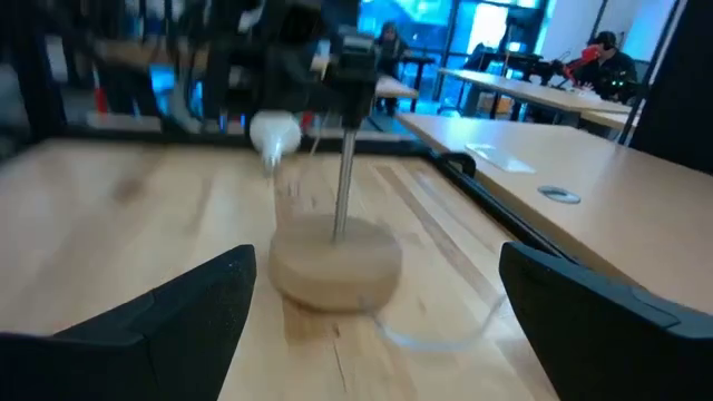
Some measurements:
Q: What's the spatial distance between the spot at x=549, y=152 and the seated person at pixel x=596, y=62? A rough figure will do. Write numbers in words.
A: two hundred sixty-nine centimetres
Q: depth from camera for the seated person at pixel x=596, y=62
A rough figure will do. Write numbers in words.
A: two hundred ninety-nine centimetres
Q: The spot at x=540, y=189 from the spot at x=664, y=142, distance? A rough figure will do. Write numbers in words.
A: seventy-one centimetres
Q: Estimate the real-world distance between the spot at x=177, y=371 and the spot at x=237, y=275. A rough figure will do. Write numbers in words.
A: three centimetres
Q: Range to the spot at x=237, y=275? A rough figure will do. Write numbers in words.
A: nine centimetres
